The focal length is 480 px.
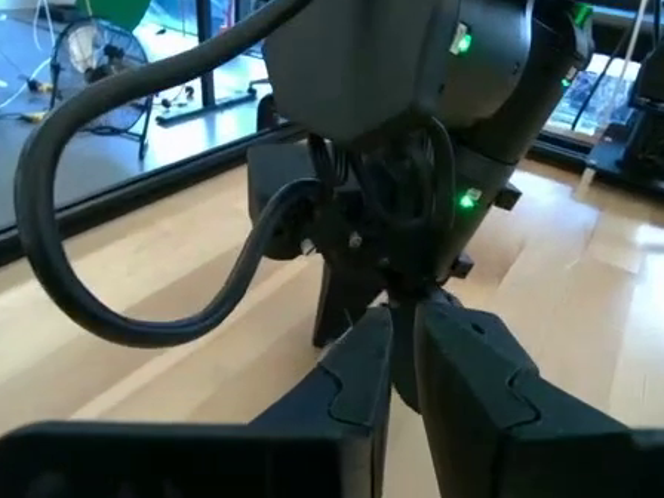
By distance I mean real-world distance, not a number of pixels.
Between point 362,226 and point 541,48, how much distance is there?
9.5cm

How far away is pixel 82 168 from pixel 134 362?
245.0 centimetres

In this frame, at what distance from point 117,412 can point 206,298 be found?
99mm

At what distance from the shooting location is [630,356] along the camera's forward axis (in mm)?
325

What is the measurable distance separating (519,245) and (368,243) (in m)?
0.274

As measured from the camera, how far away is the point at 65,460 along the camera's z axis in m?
0.036

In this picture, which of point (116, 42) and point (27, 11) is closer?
point (116, 42)

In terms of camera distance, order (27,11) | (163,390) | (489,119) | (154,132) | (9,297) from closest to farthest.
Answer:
(489,119), (163,390), (9,297), (154,132), (27,11)

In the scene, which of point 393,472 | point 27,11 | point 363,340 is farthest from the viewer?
point 27,11

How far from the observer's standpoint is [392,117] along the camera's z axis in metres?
0.142

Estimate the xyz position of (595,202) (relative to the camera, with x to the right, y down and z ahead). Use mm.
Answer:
(294, -52, 526)

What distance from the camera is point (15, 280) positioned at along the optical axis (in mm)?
334

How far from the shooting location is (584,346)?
1.086ft

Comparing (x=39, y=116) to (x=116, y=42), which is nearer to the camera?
(x=116, y=42)

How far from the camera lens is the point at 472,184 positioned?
8.03 inches

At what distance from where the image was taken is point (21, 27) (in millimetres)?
4074

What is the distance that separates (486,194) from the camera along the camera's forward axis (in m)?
0.208

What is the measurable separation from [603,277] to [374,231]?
0.968 feet

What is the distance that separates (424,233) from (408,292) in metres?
0.034

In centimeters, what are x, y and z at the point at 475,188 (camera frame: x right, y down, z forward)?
(6.2, -2.6, 20.5)

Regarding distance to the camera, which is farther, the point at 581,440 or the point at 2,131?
the point at 2,131

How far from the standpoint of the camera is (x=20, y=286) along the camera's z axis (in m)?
0.329

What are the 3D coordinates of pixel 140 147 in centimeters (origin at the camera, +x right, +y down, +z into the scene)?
(-103.6, -54.9, 262.0)
